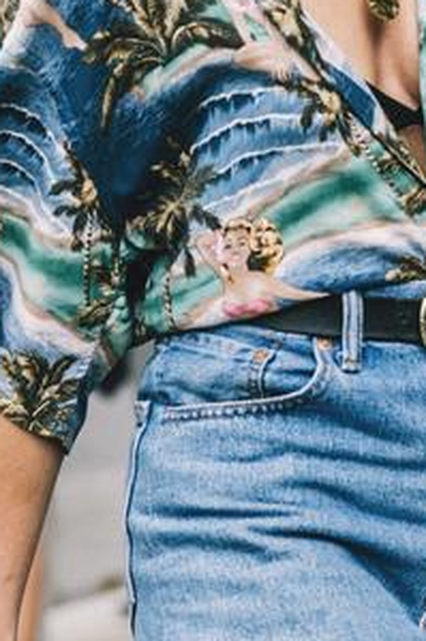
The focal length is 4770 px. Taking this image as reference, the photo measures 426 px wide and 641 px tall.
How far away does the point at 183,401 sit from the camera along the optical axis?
13.4ft

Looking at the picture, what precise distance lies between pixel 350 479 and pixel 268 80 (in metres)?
0.34

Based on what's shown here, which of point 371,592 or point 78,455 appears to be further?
point 78,455

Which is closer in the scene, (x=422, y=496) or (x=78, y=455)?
(x=422, y=496)

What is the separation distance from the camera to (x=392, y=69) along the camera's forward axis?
4.20m

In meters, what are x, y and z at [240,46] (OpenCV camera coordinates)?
(0.02, -0.23, 4.02)

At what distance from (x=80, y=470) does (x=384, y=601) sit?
272 inches

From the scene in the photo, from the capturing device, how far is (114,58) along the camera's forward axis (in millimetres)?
4065

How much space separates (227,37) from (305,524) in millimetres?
415

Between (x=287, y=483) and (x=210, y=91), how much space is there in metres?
0.34

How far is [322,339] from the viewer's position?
13.2 feet

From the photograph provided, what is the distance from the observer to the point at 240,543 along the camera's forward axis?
3.99m

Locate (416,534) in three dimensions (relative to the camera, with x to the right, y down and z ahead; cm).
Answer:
(17, 18, 405)

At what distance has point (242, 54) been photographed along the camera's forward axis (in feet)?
13.2

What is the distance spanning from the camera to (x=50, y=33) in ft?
13.4

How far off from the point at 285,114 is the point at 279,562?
38 cm

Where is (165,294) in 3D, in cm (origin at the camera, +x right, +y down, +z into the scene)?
(-4, -2, 414)

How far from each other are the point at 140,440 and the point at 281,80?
14.6 inches

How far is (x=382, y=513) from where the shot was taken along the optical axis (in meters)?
4.04

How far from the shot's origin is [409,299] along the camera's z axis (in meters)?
4.07
